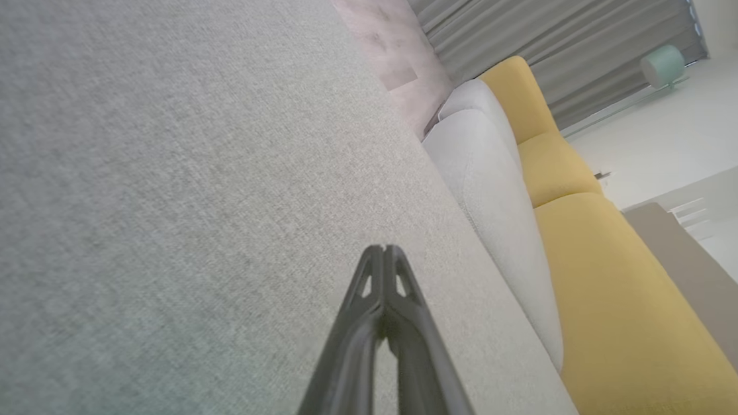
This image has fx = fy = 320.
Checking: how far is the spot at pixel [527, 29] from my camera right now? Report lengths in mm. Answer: 3066 mm
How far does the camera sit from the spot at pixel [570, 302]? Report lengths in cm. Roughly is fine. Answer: 97 cm
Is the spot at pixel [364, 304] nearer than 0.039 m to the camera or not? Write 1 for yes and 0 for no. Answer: 0
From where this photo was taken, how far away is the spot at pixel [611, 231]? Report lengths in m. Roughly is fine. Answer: 1.17 m
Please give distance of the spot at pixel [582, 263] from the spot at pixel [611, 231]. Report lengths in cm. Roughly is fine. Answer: 21 cm
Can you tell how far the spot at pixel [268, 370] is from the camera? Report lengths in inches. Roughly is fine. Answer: 5 in
